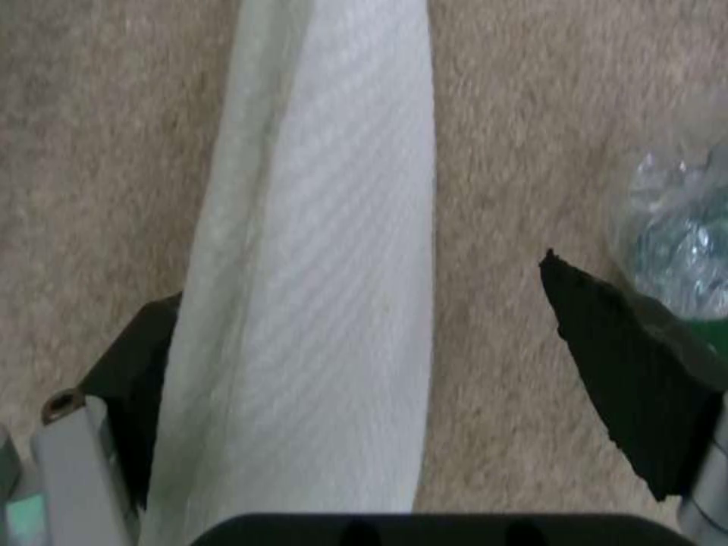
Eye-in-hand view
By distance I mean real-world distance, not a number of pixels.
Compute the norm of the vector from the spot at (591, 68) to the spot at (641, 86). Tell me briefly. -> I get 0.9 inches.
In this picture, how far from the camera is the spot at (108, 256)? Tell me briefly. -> It's 5.0 inches away.
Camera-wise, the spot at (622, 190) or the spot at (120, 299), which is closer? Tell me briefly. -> It looks like the spot at (120, 299) is nearer.
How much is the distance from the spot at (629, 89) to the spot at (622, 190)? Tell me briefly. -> Looks like 1.2 inches.
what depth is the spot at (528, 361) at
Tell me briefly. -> The spot at (528, 361) sits about 6.0 inches away.
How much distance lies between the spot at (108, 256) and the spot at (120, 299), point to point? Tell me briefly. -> roughly 0.5 inches
